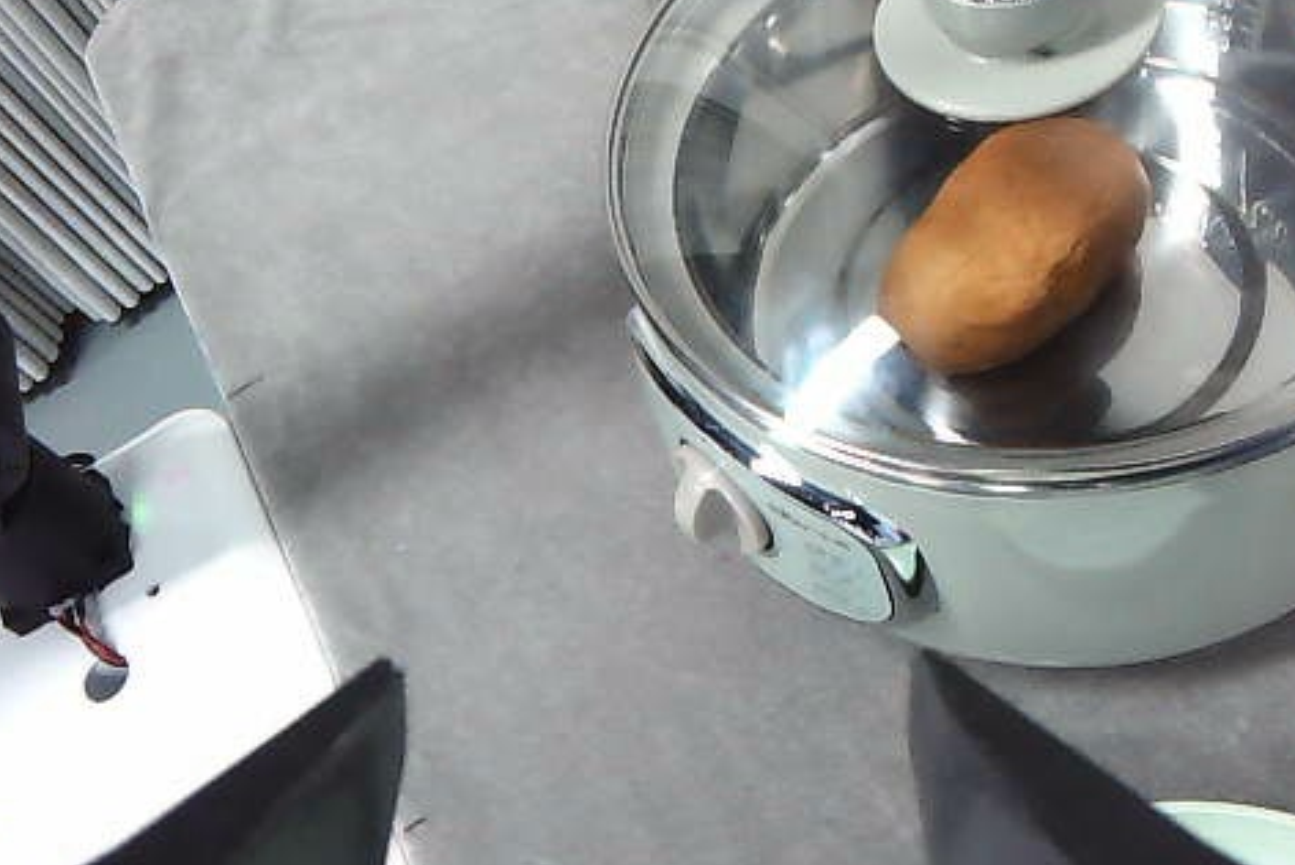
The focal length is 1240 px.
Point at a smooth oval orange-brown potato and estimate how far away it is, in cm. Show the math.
Pixel: (1032, 223)
Endpoints: (909, 350), (1120, 138)
Size in the image = √((1120 − 909)² + (350 − 138)²) = 299 px
Physical size ≈ 8.8 cm
Distance from the camera = focal length × physical size / size in the image = 1240 × 8.8 / 299 = 36.5 cm
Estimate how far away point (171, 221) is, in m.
0.621
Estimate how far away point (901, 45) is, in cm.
31.8
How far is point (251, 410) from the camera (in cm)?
54.3
